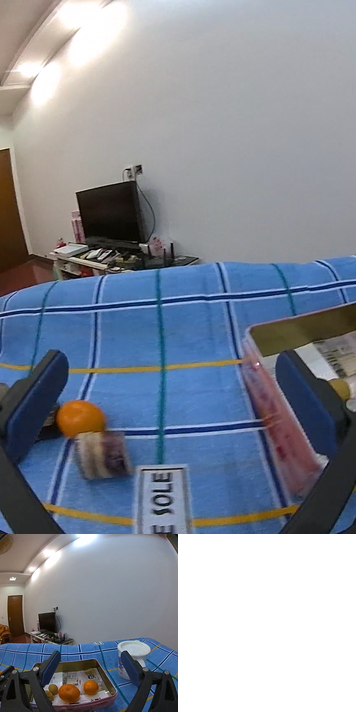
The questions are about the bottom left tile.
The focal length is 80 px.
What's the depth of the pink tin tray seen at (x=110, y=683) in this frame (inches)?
approx. 5.7 in

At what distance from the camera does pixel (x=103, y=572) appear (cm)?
approx. 111.4 cm

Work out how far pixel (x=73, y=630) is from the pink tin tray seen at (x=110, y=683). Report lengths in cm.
approx. 145.0 cm

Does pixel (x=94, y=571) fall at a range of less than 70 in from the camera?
yes

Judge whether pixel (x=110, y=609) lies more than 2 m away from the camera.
no

